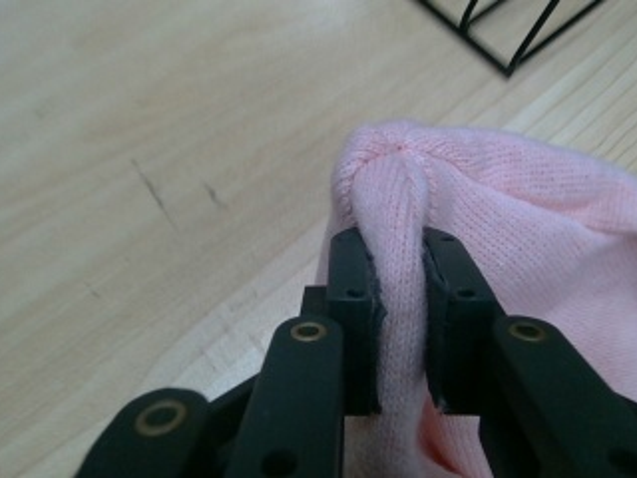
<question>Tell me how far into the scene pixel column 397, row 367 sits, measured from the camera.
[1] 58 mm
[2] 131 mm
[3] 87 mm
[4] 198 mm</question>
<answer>3</answer>
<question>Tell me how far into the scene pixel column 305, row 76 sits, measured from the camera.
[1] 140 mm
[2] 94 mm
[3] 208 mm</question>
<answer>3</answer>
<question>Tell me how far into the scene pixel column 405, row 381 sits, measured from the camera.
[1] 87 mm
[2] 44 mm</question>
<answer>1</answer>
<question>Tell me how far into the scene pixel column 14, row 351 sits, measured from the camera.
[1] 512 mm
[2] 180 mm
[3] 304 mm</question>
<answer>2</answer>
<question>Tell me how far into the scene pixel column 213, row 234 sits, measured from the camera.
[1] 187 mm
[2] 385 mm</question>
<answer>1</answer>
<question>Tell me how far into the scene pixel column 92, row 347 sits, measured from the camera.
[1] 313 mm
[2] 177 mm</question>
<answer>2</answer>
